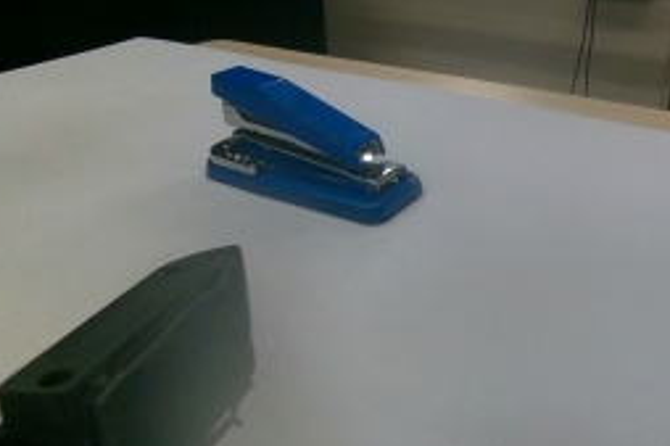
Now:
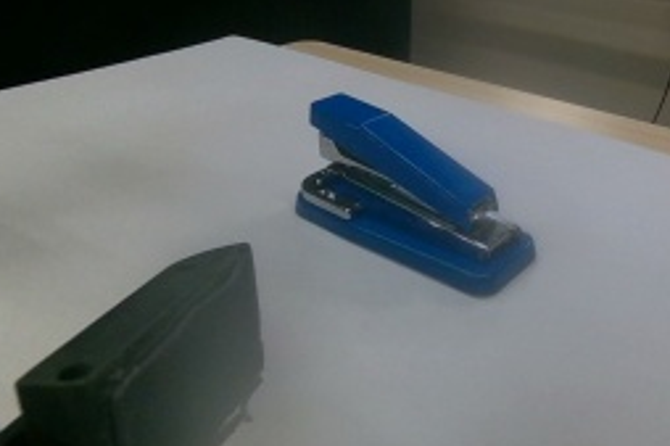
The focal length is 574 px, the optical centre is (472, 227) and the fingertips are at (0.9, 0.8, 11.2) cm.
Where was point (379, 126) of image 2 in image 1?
[274, 90]
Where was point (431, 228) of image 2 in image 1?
[327, 173]
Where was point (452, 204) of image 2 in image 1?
[341, 148]
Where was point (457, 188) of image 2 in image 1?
[345, 134]
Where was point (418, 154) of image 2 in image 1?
[310, 111]
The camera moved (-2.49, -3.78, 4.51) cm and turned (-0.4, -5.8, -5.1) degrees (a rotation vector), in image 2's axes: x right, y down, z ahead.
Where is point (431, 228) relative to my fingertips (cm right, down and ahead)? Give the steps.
Same point in image 1: (327, 173)
Lens distortion: small
With the camera's turn undone = (327, 173) rotated by (0.4, 5.8, 5.1) degrees = (393, 160)
Parallax in y = 160 − 228 = -68 px
Pixels from centre = 160 − 227 = -67 px
Depth = (focal length × move down − pixels from centre × move ahead) ÷ parallax = (574 × (-3.78) − (-67) × 4.51) ÷ (-68) = (-2169.72 − (-302.17)) ÷ (-68) = -1867.55 ÷ (-68) = 27.5 cm
Right of the camera = (x − centre x) × depth ÷ focal length = (431 − 472) × 27.5 ÷ 574 = -2.0 cm
Down from the camera = (y − centre y) × depth ÷ focal length = (228 − 227) × 27.5 ÷ 574 = 0.0 cm
Offset = (right, down, depth) − fingertips = (-2.0, 0.0, 27.5) − (0.9, 0.8, 11.2) = (-2.9, -0.8, 16.3) cm
Between the fingers? no
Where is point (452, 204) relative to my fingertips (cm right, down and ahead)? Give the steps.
Same point in image 1: (341, 148)
Lens distortion: small
With the camera's turn undone = (341, 148) rotated by (0.4, 5.8, 5.1) degrees = (408, 137)
Parallax in y = 137 − 204 = -67 px
Pixels from centre = 137 − 227 = -90 px
Depth = (focal length × move down − pixels from centre × move ahead) ÷ parallax = (574 × (-3.78) − (-90) × 4.51) ÷ (-67) = (-2169.72 − (-405.9)) ÷ (-67) = -1763.82 ÷ (-67) = 26.3 cm
Right of the camera = (x − centre x) × depth ÷ focal length = (452 − 472) × 26.3 ÷ 574 = -0.9 cm
Down from the camera = (y − centre y) × depth ÷ focal length = (204 − 227) × 26.3 ÷ 574 = -1.1 cm
Offset = (right, down, depth) − fingertips = (-0.9, -1.1, 26.3) − (0.9, 0.8, 11.2) = (-1.8, -1.9, 15.1) cm
Between the fingers? no
